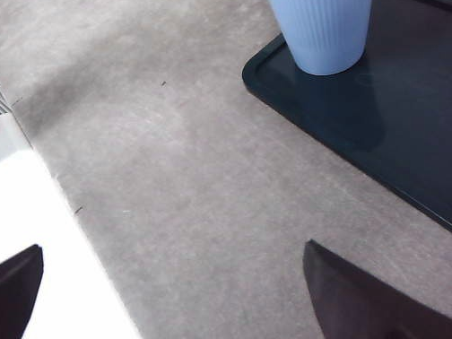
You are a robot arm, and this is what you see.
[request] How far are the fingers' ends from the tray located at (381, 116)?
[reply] 9.5 in
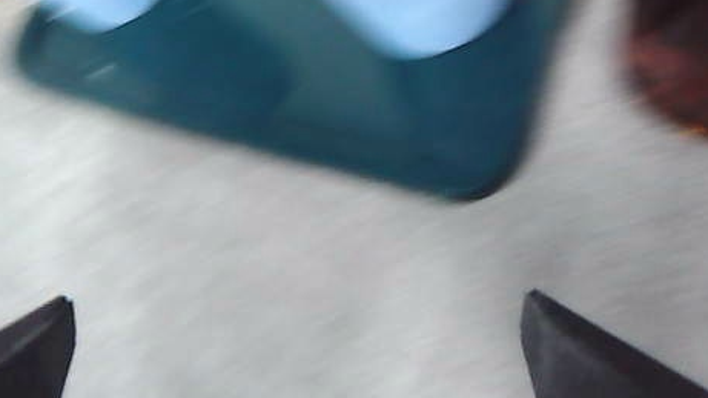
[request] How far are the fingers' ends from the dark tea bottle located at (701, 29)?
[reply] 5.1 in
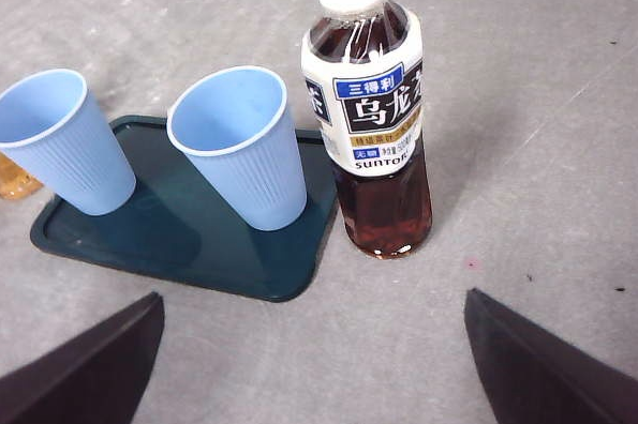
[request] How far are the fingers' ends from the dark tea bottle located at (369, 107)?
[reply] 5.3 in
